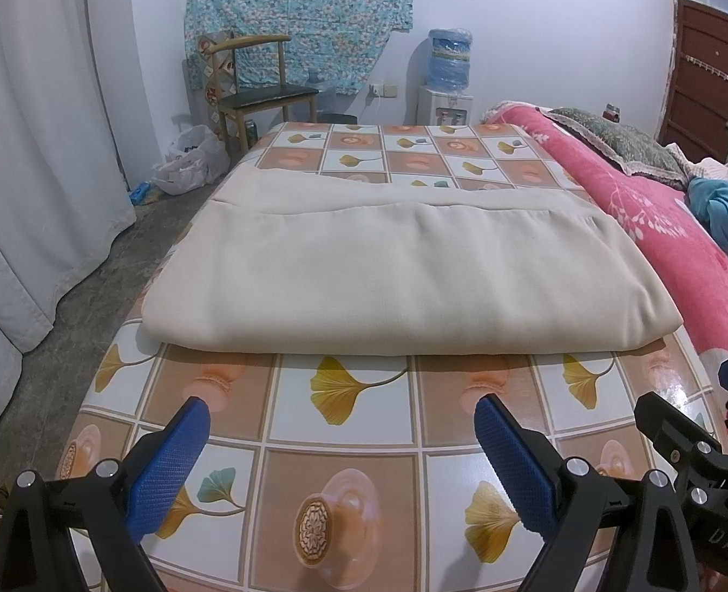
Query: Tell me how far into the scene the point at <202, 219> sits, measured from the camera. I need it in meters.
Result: Its depth is about 0.326m.
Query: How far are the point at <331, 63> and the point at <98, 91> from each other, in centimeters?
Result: Approximately 144.6cm.
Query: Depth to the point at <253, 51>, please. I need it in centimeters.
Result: Roughly 162.4cm.
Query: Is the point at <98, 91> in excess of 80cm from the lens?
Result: yes
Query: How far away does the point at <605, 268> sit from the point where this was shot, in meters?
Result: 0.283m.
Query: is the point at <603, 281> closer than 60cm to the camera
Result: yes
